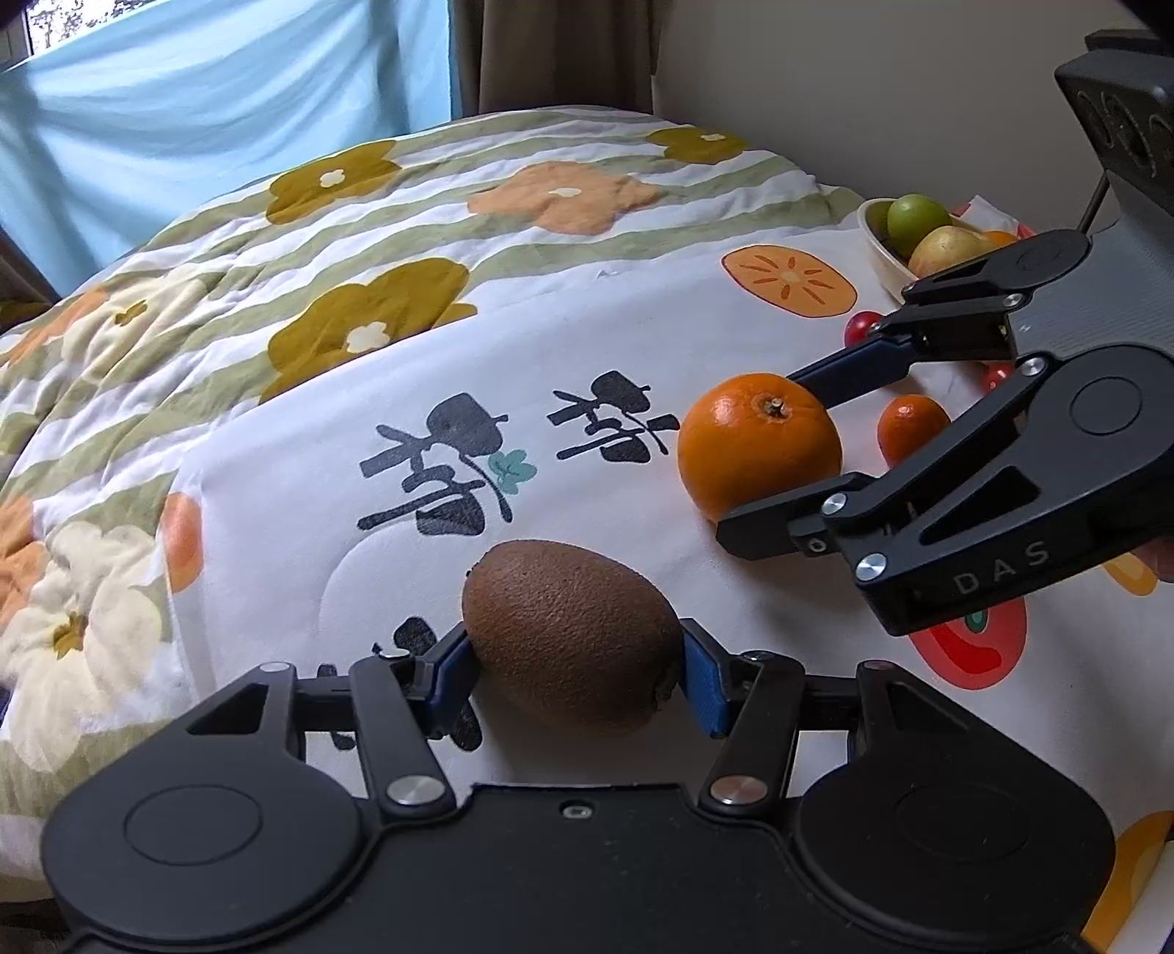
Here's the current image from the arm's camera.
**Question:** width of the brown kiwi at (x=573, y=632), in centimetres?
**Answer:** Roughly 5.8cm.

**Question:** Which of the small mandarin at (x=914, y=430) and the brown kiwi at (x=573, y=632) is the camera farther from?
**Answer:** The small mandarin.

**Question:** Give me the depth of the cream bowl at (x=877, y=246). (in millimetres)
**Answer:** Roughly 263mm.

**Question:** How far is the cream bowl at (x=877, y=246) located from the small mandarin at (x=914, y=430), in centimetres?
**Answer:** Roughly 15.1cm.

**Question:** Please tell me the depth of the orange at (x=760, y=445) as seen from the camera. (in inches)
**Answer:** Roughly 6.4in.

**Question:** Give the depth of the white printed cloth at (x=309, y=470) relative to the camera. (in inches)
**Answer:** Roughly 8.1in.

